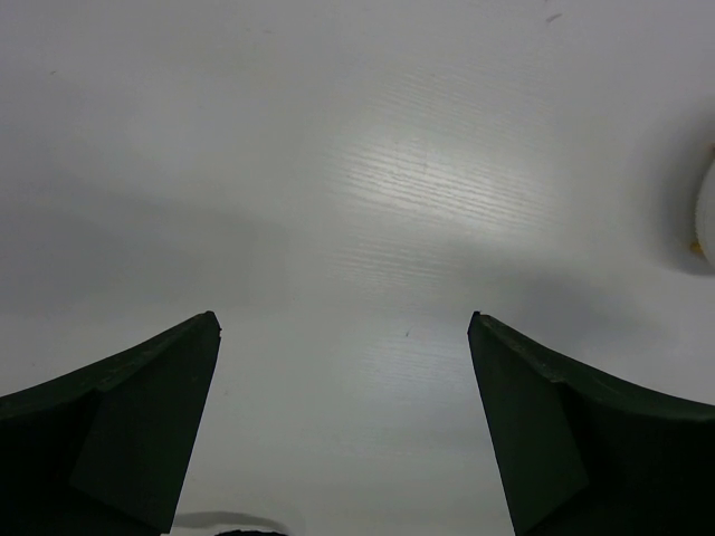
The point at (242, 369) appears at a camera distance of 329 mm.
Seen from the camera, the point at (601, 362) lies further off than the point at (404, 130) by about 91 mm.
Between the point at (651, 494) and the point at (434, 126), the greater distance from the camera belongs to the point at (434, 126).
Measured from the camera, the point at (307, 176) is 305 mm away.
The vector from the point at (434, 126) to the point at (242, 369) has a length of 228 mm.
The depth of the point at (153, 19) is 263 mm.
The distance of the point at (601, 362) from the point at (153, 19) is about 445 mm.
